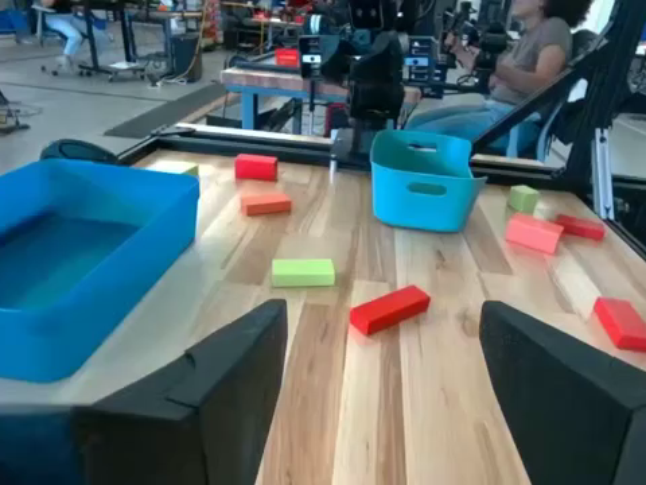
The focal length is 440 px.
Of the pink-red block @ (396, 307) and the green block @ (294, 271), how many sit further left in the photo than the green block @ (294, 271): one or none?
none
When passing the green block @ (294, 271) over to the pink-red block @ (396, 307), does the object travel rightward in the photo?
yes
